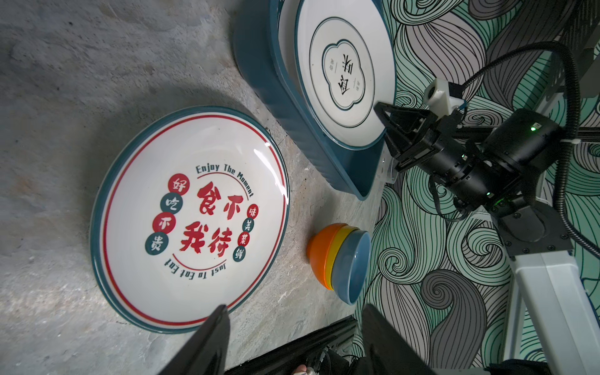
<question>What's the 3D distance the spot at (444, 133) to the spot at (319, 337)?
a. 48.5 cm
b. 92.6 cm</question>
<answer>a</answer>
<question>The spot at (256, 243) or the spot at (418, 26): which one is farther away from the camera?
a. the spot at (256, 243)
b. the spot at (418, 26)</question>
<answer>b</answer>
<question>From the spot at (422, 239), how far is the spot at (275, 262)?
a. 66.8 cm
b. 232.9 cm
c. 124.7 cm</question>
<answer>a</answer>
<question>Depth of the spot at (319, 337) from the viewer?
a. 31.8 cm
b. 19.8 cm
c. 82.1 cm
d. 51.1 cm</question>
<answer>d</answer>
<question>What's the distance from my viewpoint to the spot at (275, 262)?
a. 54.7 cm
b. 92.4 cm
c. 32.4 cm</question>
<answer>c</answer>
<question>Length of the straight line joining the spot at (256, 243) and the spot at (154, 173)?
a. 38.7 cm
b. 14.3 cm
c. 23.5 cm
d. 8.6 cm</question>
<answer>b</answer>
